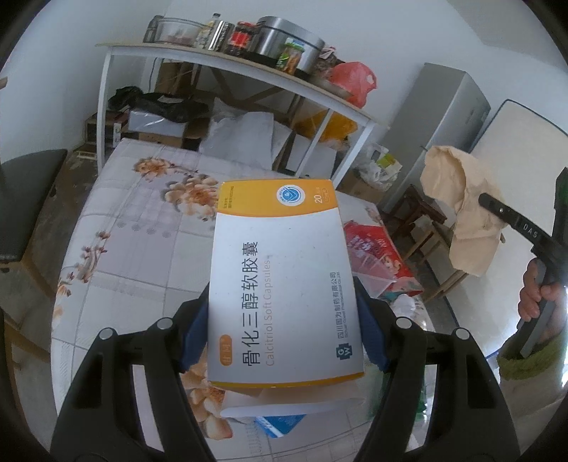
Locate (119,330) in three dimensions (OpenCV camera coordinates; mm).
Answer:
(-168, 106, 154)

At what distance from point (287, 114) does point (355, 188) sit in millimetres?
786

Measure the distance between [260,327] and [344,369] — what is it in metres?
0.041

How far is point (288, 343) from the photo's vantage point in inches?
3.25

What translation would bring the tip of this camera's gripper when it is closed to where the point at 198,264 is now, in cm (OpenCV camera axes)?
(-11.3, 1.5, 13.5)

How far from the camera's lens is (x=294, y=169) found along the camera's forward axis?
1615mm

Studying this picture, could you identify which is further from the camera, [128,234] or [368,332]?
[128,234]

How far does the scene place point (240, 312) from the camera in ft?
0.294

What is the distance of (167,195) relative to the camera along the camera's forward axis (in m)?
0.332

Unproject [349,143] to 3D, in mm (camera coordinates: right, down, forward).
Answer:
(586, -747, 1835)

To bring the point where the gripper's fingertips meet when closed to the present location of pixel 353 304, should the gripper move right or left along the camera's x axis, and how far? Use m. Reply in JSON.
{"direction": "right", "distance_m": 0.032}

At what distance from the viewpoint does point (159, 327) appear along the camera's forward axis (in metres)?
0.068

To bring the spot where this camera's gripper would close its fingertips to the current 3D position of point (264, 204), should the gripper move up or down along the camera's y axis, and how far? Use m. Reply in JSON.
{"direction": "up", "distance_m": 0.047}

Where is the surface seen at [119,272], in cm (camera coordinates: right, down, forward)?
(-19.5, 5.5, 19.9)

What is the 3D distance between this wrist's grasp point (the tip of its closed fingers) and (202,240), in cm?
20.7

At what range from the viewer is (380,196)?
1526 millimetres

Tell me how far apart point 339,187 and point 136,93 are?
1496 mm

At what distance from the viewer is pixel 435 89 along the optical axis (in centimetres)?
132.3

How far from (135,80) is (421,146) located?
239.8 centimetres

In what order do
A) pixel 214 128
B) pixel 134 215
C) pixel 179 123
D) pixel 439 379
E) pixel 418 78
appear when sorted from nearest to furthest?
pixel 439 379
pixel 134 215
pixel 179 123
pixel 214 128
pixel 418 78

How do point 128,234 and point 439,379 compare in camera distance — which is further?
point 128,234

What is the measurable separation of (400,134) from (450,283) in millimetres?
1422

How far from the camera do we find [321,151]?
5.246ft

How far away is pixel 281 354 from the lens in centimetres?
8.0

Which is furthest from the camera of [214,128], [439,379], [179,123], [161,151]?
[214,128]

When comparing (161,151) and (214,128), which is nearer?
(161,151)

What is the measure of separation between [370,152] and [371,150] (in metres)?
0.029
